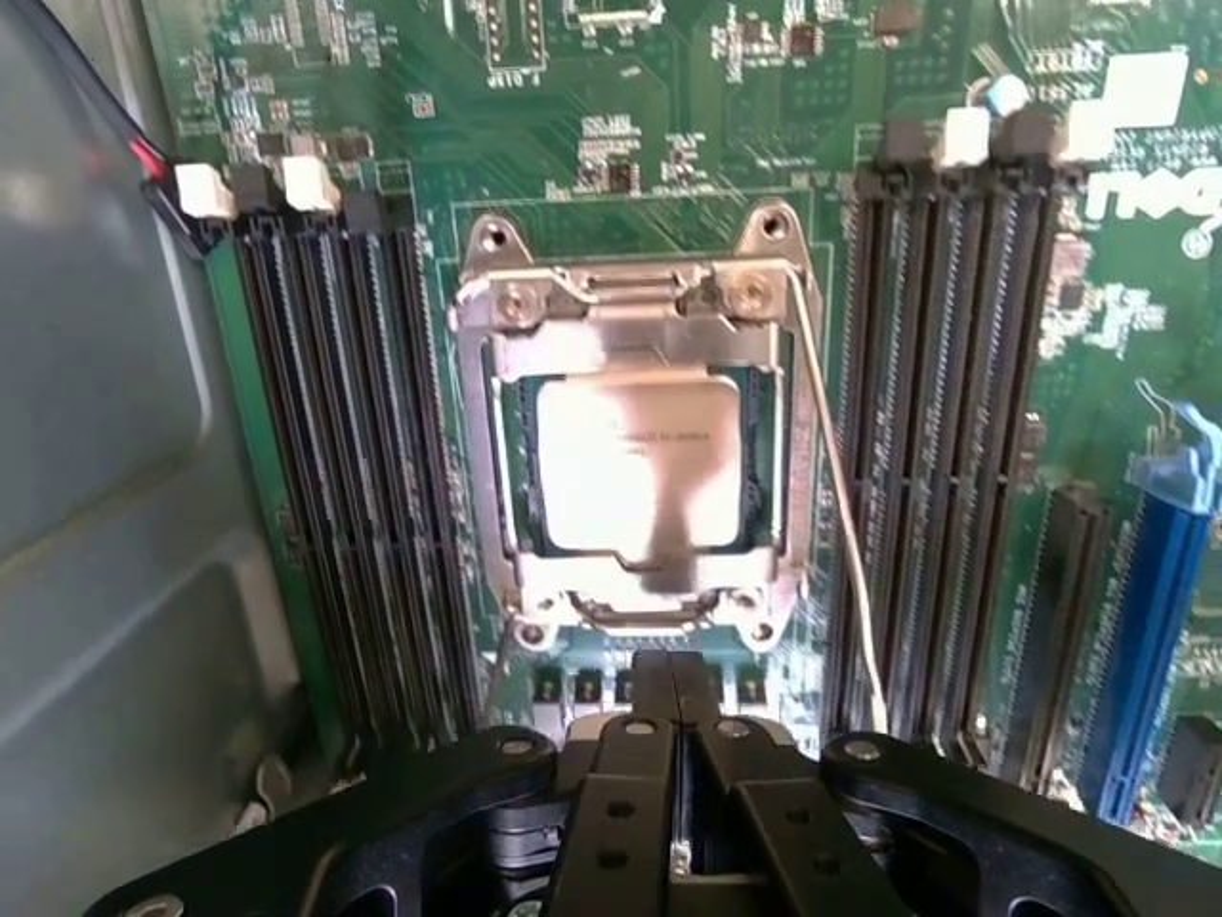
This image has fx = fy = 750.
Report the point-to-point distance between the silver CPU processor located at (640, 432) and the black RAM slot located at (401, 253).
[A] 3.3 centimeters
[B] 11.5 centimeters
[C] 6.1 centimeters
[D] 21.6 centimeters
[C] 6.1 centimeters
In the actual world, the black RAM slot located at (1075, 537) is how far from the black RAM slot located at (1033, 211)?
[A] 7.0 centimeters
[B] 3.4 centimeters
[A] 7.0 centimeters
